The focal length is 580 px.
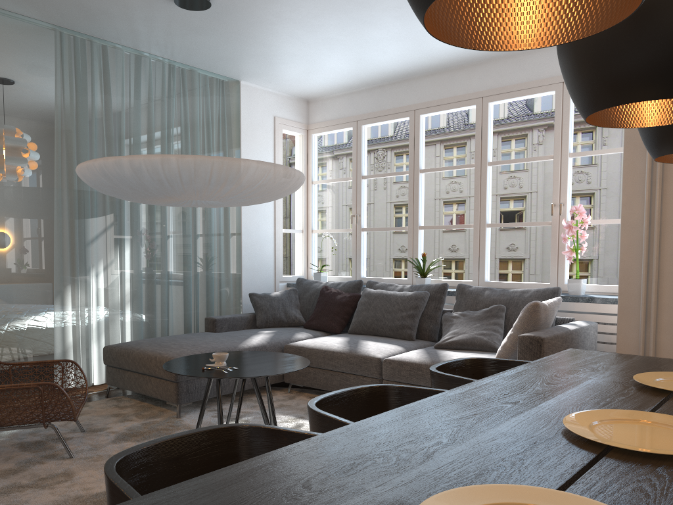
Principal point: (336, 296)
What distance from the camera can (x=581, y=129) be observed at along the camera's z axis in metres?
55.1

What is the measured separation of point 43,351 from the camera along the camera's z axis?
4322 mm

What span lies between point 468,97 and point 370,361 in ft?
8.58

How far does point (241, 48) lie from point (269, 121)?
1.19 metres

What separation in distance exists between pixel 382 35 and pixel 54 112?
253cm

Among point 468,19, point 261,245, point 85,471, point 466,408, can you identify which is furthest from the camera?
point 261,245

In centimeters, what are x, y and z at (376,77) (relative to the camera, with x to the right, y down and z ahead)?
(38, -207, 550)

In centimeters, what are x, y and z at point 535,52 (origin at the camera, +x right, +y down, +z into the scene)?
(161, -197, 472)

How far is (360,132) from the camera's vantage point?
232 inches

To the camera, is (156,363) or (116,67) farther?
(116,67)

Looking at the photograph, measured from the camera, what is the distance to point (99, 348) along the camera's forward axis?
466 centimetres

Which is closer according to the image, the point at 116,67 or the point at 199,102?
the point at 116,67

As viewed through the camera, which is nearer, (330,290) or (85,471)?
(85,471)

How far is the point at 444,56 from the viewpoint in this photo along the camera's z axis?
4.91 metres

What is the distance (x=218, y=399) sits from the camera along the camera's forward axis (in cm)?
323

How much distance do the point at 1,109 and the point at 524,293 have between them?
392cm

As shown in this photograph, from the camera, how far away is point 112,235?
470 cm

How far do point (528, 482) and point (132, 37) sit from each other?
460 cm

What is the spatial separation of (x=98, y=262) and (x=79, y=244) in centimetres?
21

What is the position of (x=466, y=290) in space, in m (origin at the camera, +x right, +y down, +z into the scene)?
(1.02, -0.04, 4.55)

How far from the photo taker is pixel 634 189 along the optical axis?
11.3 feet

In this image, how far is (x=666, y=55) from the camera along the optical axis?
1.13 meters

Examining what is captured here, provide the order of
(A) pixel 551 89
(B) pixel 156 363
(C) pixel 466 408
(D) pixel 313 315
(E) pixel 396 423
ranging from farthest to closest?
1. (D) pixel 313 315
2. (A) pixel 551 89
3. (B) pixel 156 363
4. (C) pixel 466 408
5. (E) pixel 396 423
